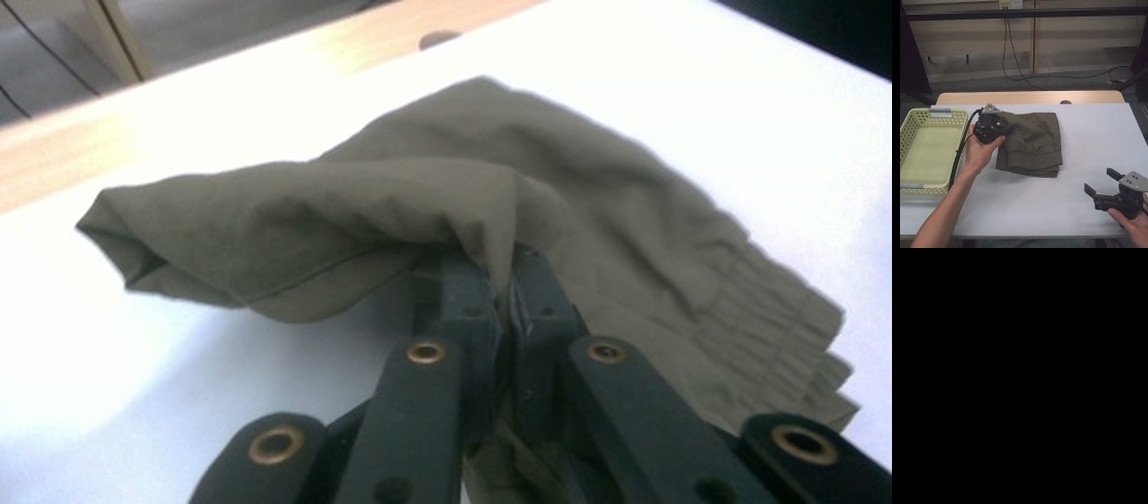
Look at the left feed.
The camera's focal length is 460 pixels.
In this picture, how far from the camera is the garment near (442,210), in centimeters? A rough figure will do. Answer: approximately 9 cm
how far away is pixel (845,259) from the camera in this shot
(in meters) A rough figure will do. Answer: approximately 0.26 m
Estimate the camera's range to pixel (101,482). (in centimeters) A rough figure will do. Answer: approximately 16 cm
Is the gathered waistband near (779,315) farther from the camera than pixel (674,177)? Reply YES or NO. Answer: NO
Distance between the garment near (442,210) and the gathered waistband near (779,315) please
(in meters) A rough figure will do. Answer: approximately 0.18 m
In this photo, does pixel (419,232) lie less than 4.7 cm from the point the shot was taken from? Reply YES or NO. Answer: NO
